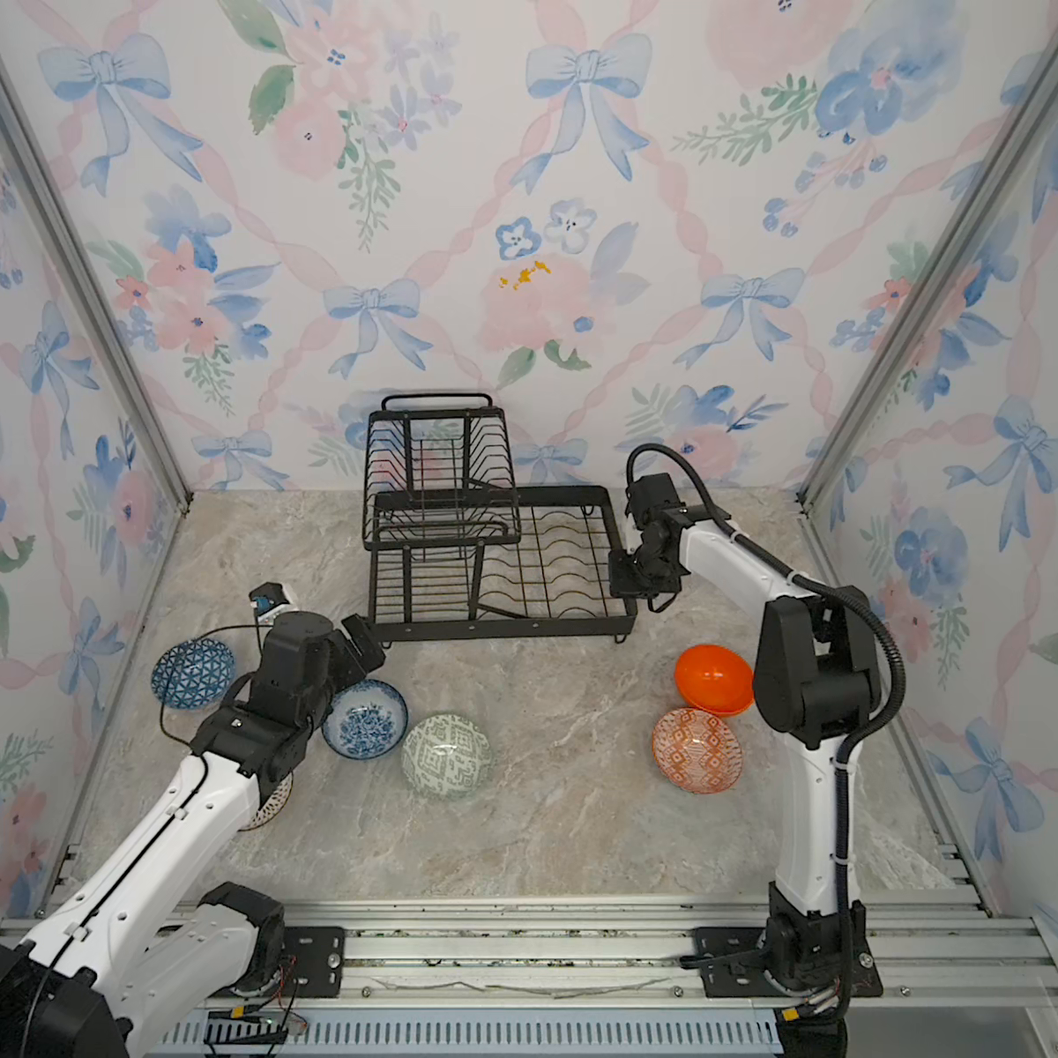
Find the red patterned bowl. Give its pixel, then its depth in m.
(699, 751), 0.900 m
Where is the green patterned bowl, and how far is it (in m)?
(445, 756), 0.902 m
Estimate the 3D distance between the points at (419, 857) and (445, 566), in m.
0.47
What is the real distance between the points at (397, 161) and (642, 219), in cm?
33.4
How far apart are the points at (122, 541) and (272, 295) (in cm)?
46.3
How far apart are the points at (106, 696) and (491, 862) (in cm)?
64.5
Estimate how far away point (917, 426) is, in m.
0.98
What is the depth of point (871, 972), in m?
0.75
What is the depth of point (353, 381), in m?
1.07
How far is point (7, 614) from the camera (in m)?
0.78
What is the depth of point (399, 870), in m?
0.82
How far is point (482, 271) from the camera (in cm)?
93.9
